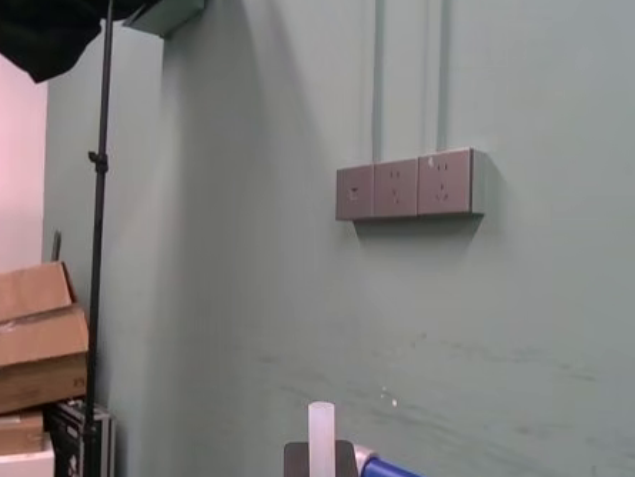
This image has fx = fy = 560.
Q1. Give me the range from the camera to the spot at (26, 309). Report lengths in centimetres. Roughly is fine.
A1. 169 cm, roughly.

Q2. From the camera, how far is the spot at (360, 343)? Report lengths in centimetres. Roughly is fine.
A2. 94 cm, roughly.

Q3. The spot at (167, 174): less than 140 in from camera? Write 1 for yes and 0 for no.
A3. 1

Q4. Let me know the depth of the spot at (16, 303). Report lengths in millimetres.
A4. The camera is 1685 mm from the spot at (16, 303).

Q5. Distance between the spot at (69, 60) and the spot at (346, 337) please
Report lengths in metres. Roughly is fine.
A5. Looks like 0.82 m.

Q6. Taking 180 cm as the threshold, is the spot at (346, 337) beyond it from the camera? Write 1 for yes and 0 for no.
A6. 0

